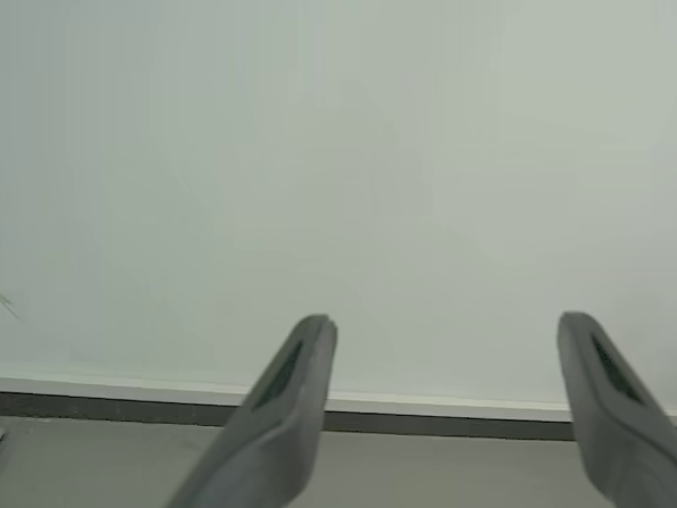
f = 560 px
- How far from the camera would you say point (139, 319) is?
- 72.5cm.
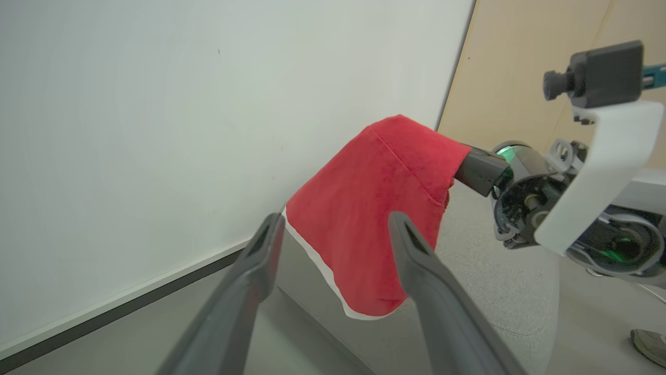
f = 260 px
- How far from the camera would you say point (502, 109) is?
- 117.2cm.
